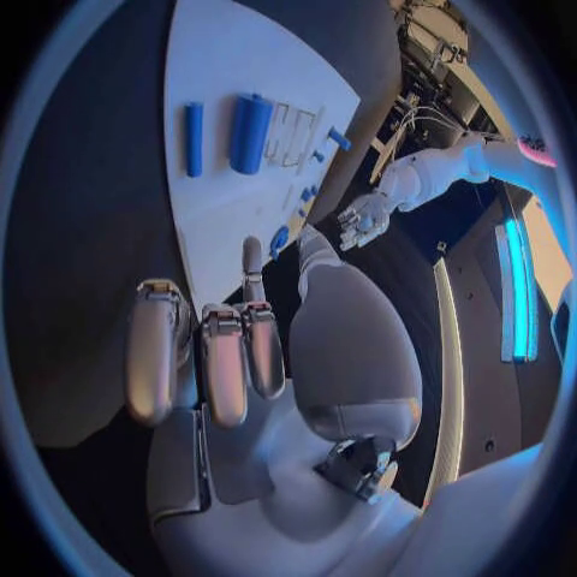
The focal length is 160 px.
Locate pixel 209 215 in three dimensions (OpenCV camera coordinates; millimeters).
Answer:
(-91, -70, 175)

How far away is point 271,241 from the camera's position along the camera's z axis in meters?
0.38

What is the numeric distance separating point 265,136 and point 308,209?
1.184ft

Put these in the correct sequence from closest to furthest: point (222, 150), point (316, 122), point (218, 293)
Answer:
point (222, 150) < point (316, 122) < point (218, 293)

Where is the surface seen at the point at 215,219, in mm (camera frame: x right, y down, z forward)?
(-88, -70, 188)

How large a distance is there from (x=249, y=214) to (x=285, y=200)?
0.10 metres

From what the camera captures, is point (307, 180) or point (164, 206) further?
point (307, 180)

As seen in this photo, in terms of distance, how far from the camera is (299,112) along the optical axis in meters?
0.15

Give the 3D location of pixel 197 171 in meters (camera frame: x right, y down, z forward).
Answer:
(-0.076, -0.081, 0.114)

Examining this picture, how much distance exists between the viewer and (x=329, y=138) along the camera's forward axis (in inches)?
10.37

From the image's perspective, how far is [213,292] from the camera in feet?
0.95

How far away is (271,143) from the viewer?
162mm

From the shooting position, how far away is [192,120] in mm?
84

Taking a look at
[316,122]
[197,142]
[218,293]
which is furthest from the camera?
[218,293]

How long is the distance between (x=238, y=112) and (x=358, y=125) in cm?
40.4

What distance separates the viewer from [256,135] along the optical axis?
11.8 centimetres

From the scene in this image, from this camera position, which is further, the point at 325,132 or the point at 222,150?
the point at 325,132

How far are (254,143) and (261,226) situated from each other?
177mm

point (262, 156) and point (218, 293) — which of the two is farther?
point (218, 293)

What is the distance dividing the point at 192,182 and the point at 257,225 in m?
0.16

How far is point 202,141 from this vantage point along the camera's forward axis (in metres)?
0.11

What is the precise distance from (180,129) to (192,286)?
17.9 centimetres

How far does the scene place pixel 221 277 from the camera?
0.934ft
